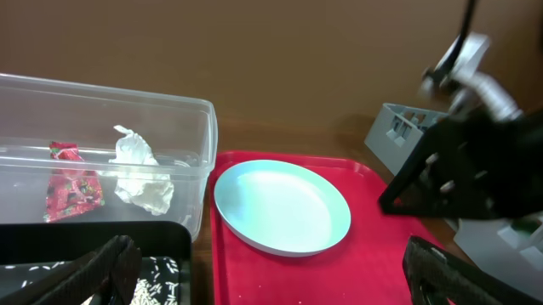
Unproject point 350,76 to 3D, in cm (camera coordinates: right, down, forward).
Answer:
(18.1, -17.4, 63.3)

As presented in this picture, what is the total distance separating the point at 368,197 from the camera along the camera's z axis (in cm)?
45.4

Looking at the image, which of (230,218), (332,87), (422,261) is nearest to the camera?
(422,261)

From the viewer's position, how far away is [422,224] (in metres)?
0.424

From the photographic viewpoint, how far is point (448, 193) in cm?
18.5

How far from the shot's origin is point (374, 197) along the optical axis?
18.01 inches

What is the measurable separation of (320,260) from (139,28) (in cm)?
49.8

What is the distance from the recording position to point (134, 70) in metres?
0.537

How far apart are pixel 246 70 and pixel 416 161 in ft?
1.457

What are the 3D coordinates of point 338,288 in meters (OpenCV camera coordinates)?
(0.071, 0.145, 0.291)

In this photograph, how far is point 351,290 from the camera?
0.292 metres

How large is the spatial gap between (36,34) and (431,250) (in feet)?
2.127

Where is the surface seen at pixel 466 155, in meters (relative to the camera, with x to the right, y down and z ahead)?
(0.126, 0.002, 0.177)

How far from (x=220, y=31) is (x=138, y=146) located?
305mm

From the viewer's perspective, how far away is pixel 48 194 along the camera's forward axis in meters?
0.243

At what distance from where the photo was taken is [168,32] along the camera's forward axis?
20.30 inches

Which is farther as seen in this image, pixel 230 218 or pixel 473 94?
pixel 230 218

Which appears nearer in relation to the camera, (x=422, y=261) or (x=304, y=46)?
(x=422, y=261)

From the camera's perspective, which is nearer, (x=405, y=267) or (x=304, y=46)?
(x=405, y=267)

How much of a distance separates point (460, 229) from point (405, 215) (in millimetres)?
267

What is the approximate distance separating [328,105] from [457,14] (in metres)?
0.346

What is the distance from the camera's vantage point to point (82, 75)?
52.4cm

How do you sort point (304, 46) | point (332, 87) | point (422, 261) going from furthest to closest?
point (332, 87) > point (304, 46) > point (422, 261)
